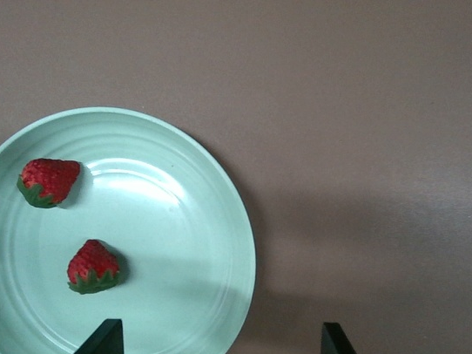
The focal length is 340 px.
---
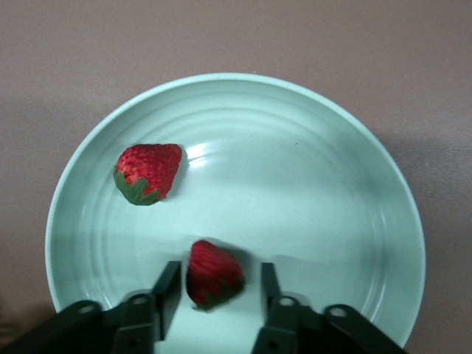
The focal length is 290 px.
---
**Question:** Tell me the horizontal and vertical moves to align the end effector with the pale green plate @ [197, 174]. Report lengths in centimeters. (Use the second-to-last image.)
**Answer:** The sideways and vertical offset from the gripper's axis to the pale green plate @ [197, 174] is 2.0 cm to the left and 8.2 cm up.

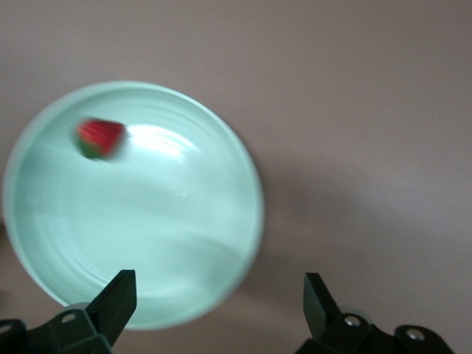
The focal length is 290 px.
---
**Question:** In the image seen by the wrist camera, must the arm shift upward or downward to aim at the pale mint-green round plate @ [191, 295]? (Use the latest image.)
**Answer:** In the wrist camera image, pointing straight at the pale mint-green round plate @ [191, 295] requires the gripper to move down.

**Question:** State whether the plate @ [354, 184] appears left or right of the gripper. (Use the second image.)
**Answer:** To reach the plate @ [354, 184], the hand has to go right.

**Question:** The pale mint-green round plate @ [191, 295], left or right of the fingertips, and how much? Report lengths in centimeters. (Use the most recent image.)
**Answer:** The arm's lateral step to align the jaws with the pale mint-green round plate @ [191, 295] is 2.9 cm to the left.

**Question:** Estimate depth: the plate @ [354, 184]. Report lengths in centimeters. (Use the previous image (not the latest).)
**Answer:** Relative to the camera, the plate @ [354, 184] sits at a depth of 15.1 cm.

